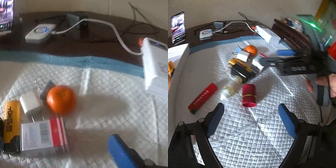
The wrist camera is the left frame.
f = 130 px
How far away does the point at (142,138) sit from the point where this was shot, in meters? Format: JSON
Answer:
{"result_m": 0.159}
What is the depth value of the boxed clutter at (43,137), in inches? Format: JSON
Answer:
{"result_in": 4.8}
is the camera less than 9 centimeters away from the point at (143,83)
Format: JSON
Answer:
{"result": false}
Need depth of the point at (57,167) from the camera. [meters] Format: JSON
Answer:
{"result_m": 0.127}
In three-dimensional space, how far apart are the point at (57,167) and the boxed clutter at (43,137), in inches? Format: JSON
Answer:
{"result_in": 1.7}
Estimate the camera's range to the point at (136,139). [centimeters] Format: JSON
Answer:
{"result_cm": 15.8}
